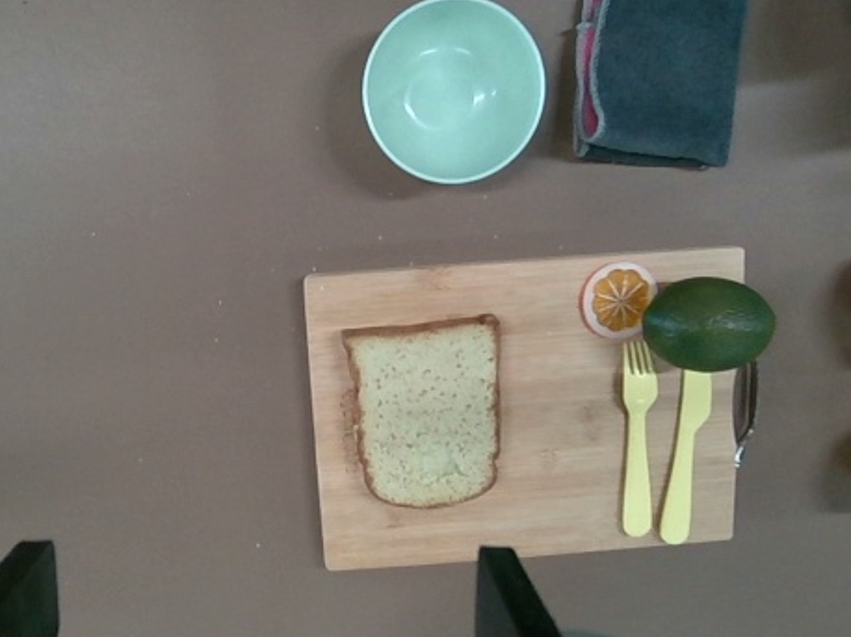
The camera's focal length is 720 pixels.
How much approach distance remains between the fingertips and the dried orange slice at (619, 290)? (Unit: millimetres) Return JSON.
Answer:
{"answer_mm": 367}
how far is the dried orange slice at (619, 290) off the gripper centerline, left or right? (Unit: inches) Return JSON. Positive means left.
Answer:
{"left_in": -9.2}
